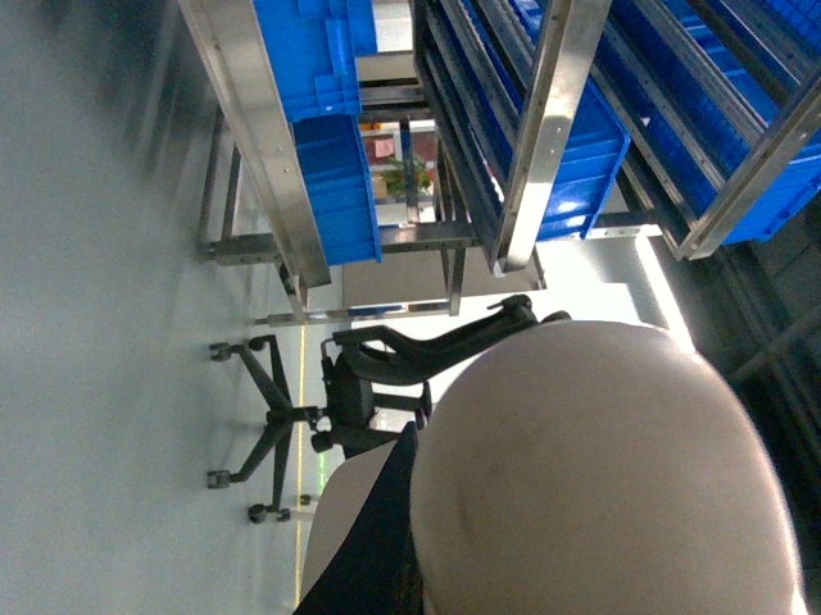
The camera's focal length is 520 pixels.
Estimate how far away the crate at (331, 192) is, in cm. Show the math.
Actual size ~ 15.1 cm
Endpoints: (309, 198), (369, 183)
Size in the image = sqrt((369 - 309)**2 + (198 - 183)**2) = 62 px
Depth = focal length * actual size / size in the image = 520 * 15.1 / 62 = 126.6 cm
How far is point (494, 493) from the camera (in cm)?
6.9
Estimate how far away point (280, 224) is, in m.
1.28
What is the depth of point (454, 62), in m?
1.34
